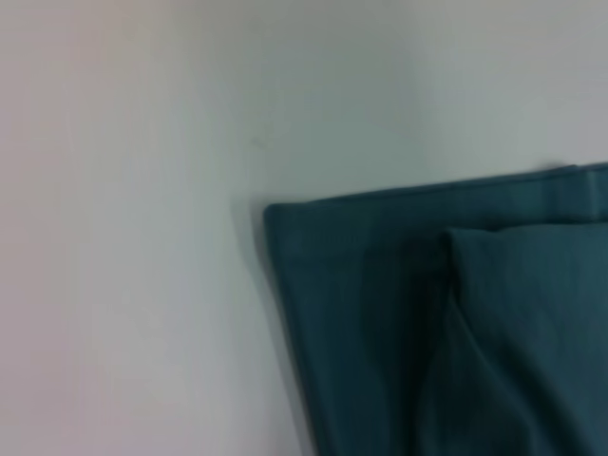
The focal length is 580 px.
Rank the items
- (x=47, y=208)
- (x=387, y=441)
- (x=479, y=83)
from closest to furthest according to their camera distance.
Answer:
(x=47, y=208), (x=387, y=441), (x=479, y=83)

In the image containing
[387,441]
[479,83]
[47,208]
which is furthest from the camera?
[479,83]

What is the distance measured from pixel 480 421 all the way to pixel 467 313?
3.8cm

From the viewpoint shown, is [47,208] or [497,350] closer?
[47,208]

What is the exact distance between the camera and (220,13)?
8.36 inches

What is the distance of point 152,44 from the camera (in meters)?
0.196

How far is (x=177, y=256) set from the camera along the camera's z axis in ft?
0.602

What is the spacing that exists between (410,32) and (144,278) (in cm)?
16.5

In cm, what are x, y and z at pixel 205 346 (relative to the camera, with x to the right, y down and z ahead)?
(-2.9, 3.6, 18.2)

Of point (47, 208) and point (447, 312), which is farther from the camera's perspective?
point (447, 312)

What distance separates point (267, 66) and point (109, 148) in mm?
69

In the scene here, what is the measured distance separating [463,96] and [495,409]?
140 mm

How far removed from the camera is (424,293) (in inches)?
8.68

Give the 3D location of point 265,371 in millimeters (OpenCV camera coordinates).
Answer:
(-11, 46, 191)

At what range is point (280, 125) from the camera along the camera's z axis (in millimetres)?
214

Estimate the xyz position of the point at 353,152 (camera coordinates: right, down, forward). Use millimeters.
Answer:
(22, -32, 228)

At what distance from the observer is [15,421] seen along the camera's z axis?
0.152 meters

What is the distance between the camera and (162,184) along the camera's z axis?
186 mm

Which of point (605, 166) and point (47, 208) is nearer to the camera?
point (47, 208)

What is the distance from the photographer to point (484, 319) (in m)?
0.218

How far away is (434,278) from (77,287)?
12.9 centimetres

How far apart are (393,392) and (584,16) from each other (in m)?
0.261

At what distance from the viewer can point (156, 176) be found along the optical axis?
0.610 feet
